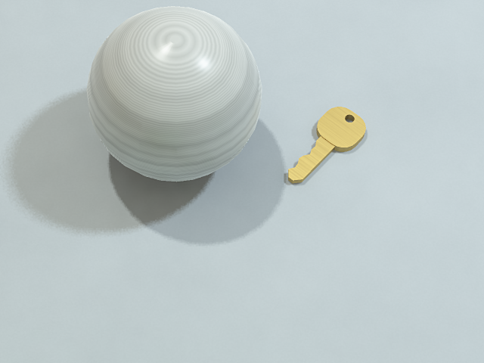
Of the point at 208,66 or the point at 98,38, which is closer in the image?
the point at 208,66

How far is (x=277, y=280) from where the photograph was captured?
0.420 m

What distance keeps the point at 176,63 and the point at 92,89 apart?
0.120 ft

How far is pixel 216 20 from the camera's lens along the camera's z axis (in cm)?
40.9

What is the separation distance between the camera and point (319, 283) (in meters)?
0.420

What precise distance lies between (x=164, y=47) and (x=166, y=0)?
0.102 m

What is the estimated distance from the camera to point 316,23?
486 millimetres

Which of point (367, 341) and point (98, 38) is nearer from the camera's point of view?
point (367, 341)

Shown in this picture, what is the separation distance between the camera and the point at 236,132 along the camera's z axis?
1.325 feet

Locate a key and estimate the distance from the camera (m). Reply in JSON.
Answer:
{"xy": [330, 140], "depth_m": 0.450}

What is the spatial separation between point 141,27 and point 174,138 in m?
0.043

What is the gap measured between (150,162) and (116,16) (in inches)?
4.12

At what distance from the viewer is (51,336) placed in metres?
0.403

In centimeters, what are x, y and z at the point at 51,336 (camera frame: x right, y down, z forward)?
(-7.0, 5.7, 40.4)

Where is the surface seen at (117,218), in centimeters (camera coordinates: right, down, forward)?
(-4.9, 1.5, 43.0)

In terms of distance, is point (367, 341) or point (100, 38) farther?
point (100, 38)

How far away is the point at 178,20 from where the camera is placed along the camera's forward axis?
0.399 meters

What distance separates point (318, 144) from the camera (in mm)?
449
